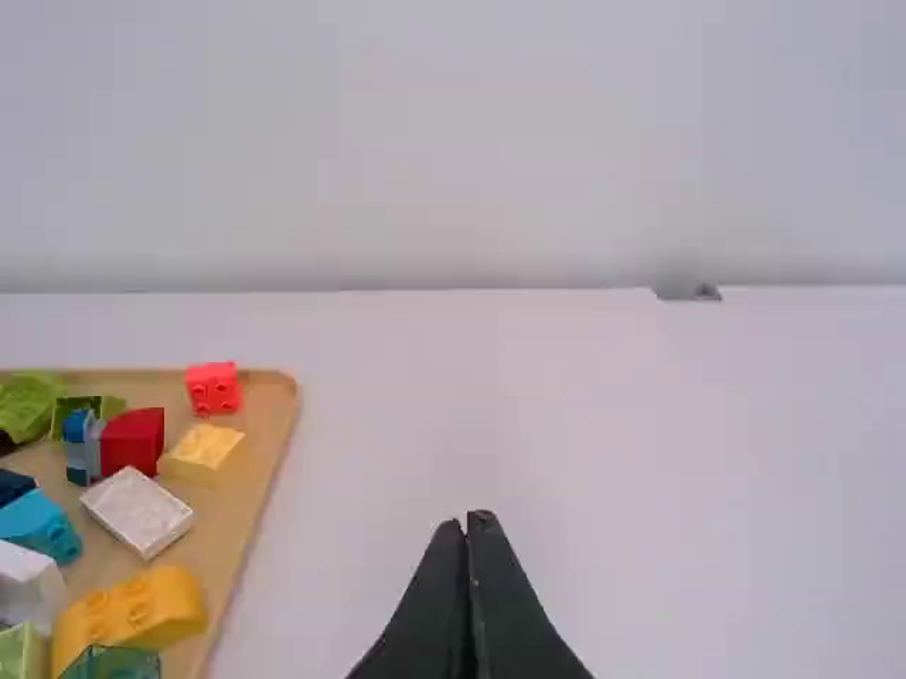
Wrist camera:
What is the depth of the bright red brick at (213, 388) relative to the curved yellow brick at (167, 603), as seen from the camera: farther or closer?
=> farther
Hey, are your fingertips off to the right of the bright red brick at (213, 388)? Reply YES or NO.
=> YES
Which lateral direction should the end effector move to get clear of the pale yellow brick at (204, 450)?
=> right
